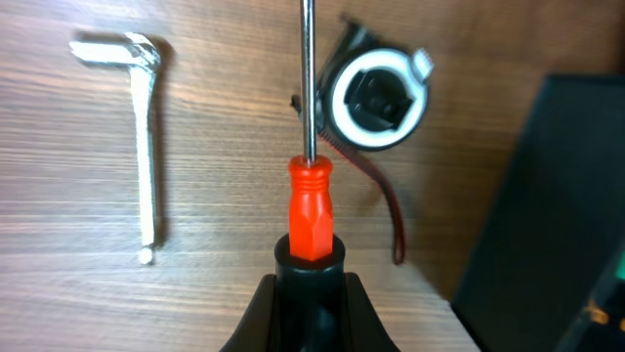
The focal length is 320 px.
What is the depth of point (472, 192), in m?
0.211
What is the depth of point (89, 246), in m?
0.197
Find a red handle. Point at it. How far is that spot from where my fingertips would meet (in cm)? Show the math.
Where the fingertips would meet: pixel (310, 289), depth ≈ 9.5 cm
Red handle: pixel (311, 221), depth ≈ 7.6 cm
Ahead = object depth - fingertip depth = 7.6 - 9.5 = -1.9 cm
Right of the fingertips ≈ 0.0 cm
Down from the fingertips ≈ -2.3 cm
Distance = sqrt(ahead^2 + right^2 + down^2) = sqrt((-1.9)^2 + 0.0^2 + (-2.3)^2) = 3.0 cm
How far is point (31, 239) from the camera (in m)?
0.191
